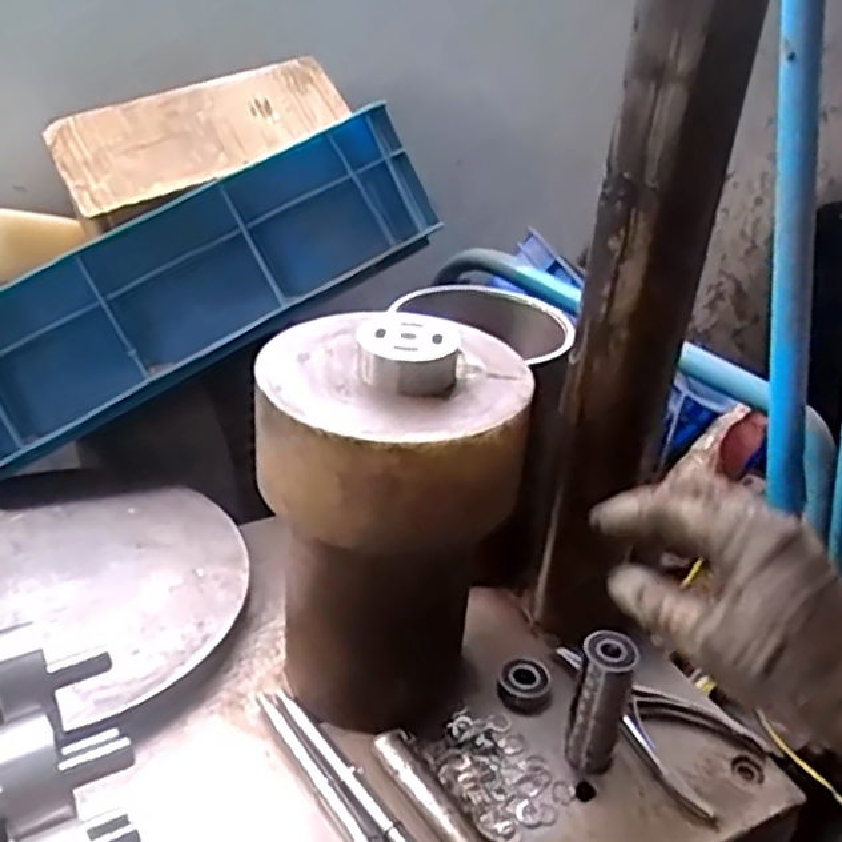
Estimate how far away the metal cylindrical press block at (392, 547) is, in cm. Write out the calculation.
Endpoints: (376, 311), (376, 733)
Actual size ≈ 24.6 cm
Apparent size = 733 - 311 = 422 px
Focal length ≈ 890 px
Distance = focal length * actual size / apparent size = 890 * 24.6 / 422 = 51.9 cm
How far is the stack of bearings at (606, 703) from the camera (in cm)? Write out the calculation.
Endpoints: (613, 630), (585, 777)
Actual size ≈ 8.8 cm
Apparent size = sqrt((613 - 585)^2 + (777 - 630)^2) = 150 px
Distance = focal length * actual size / apparent size = 890 * 8.8 / 150 = 52.2 cm
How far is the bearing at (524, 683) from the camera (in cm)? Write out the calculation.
Endpoints: (525, 658), (525, 715)
Actual size ≈ 3.7 cm
Apparent size = 715 - 658 = 57 px
Distance = focal length * actual size / apparent size = 890 * 3.7 / 57 = 57.8 cm
